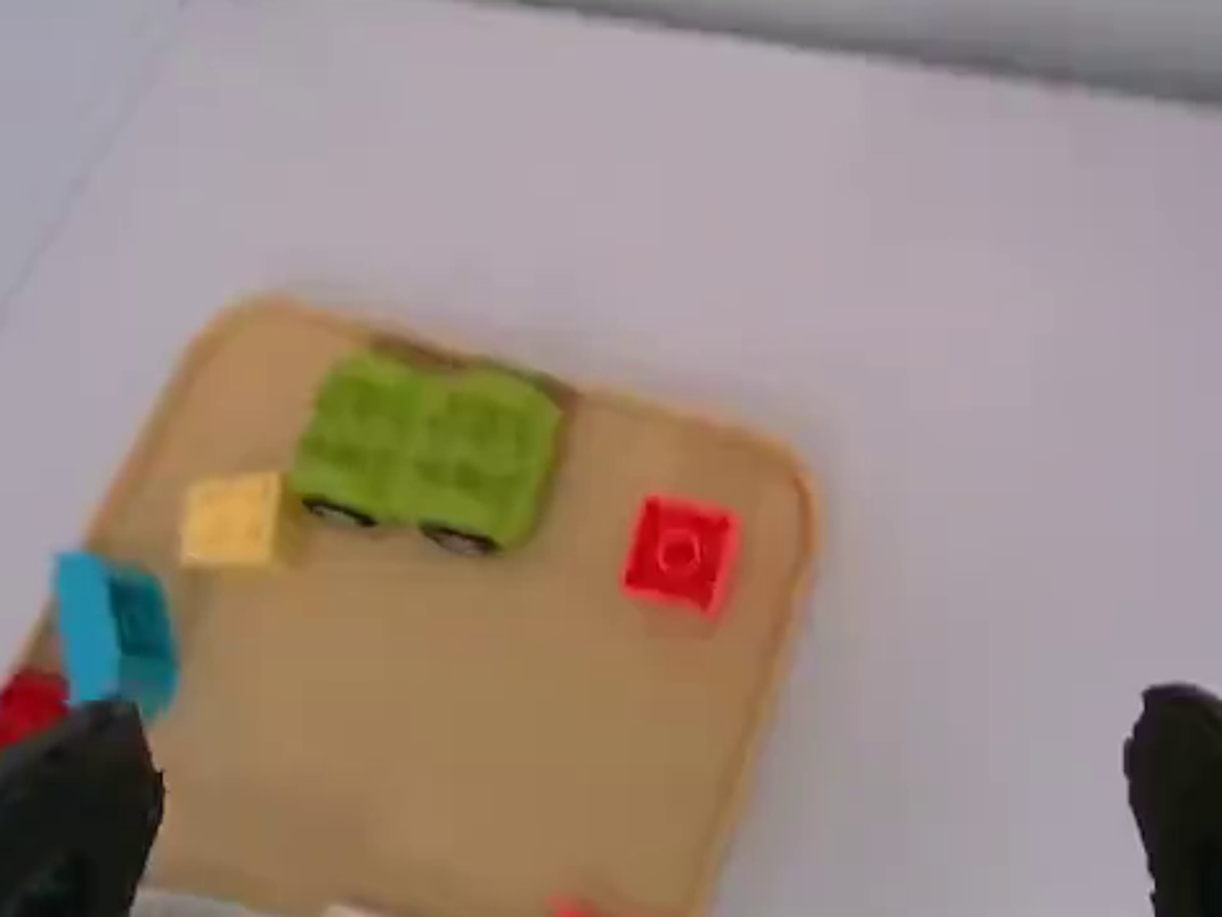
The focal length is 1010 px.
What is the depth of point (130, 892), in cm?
9.0
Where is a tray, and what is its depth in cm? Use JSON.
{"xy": [492, 709], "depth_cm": 34.0}
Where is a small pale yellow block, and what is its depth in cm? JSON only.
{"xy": [236, 520], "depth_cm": 37.1}
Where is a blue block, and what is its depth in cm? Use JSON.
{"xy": [114, 631], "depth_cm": 35.4}
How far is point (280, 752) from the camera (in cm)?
35.3
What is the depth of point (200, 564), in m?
0.369
